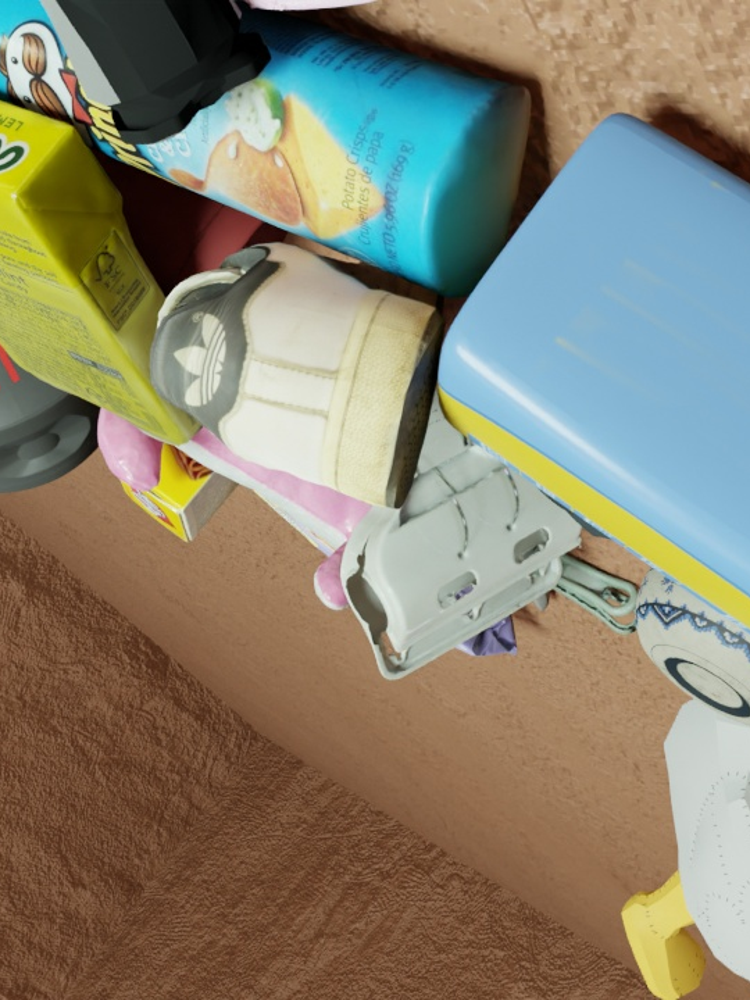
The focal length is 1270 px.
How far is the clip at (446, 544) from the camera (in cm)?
64.2
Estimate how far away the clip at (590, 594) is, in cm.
74.9
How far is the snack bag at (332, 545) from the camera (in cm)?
87.8
